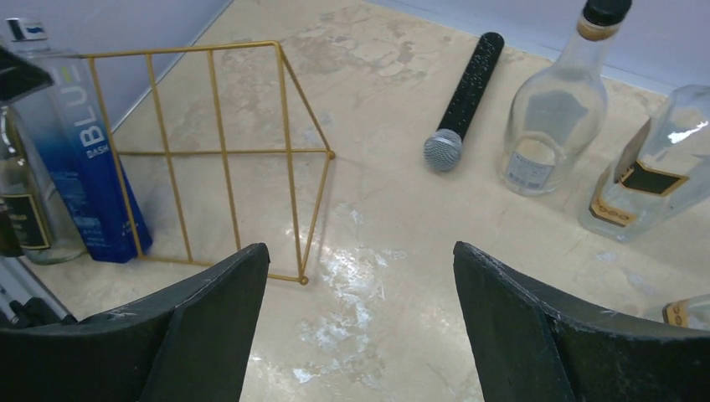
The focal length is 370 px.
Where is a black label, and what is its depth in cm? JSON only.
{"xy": [28, 226], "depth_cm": 48.3}
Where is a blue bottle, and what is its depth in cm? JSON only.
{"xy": [60, 121], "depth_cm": 42.2}
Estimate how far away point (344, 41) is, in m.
0.634
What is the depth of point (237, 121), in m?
0.613
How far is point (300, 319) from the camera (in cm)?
46.6
